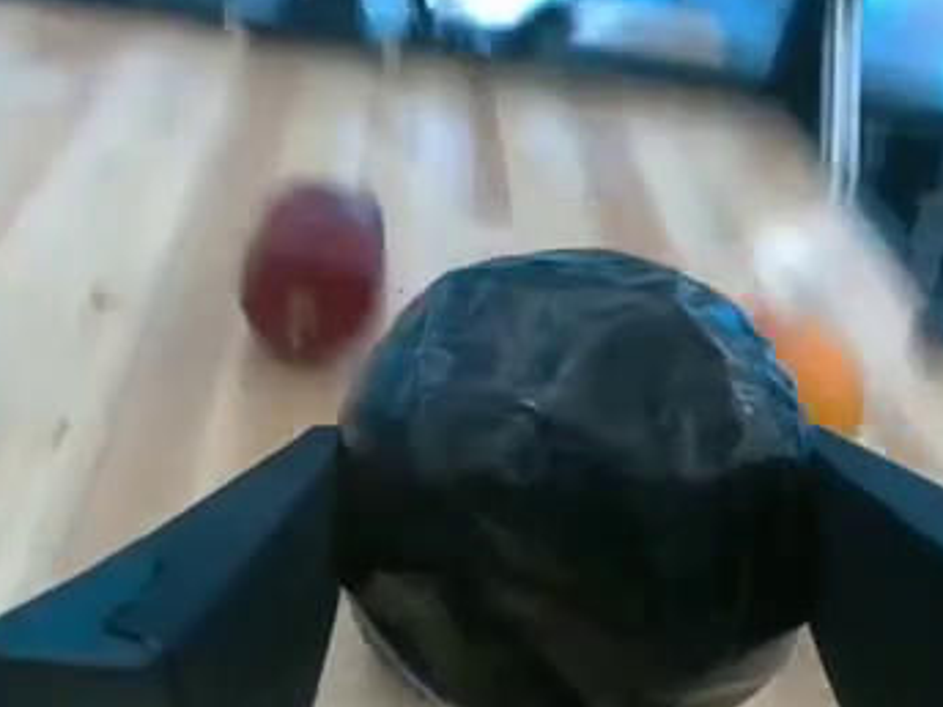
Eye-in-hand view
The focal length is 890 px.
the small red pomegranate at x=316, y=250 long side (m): 0.078
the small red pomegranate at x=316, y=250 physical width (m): 0.055
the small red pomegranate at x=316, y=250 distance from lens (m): 0.355
